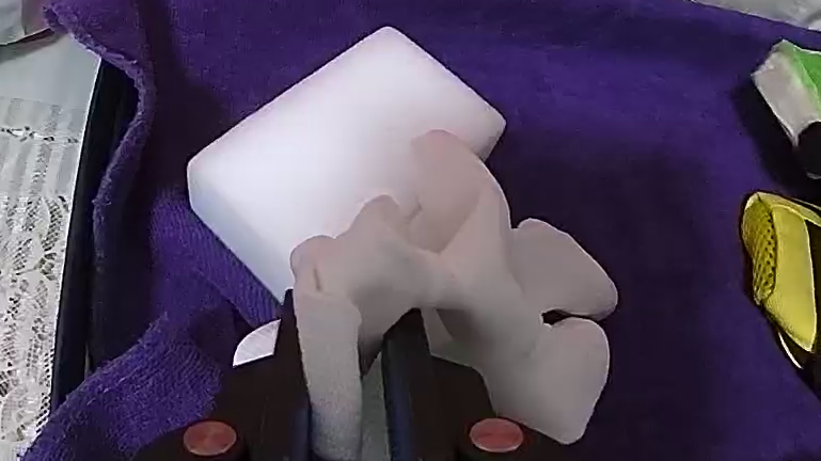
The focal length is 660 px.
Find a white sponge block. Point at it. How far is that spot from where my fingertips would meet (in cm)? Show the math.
Where the fingertips would meet: pixel (346, 315), depth ~ 13.1 cm
White sponge block: pixel (295, 170), depth ~ 16.3 cm
Ahead = object depth - fingertip depth = 16.3 - 13.1 = 3.2 cm
Right of the fingertips ~ -1.3 cm
Down from the fingertips ~ -2.8 cm
Straight-line distance = sqrt(ahead**2 + right**2 + down**2) = sqrt(3.2**2 + (-1.3)**2 + (-2.8)**2) = 4.4 cm
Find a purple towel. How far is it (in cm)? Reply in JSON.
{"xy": [638, 137], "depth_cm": 24.4}
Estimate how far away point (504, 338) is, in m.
0.12
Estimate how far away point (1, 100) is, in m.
0.21
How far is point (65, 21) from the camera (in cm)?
17.5
